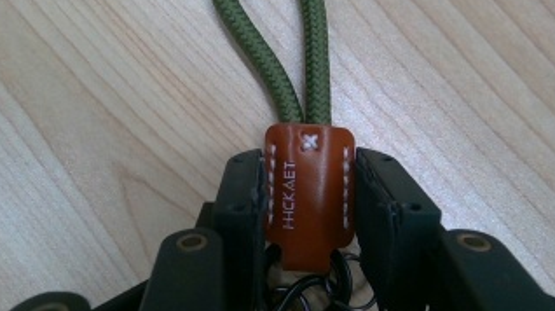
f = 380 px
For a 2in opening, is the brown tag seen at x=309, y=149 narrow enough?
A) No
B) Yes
B
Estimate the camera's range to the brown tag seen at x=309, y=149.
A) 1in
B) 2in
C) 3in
C
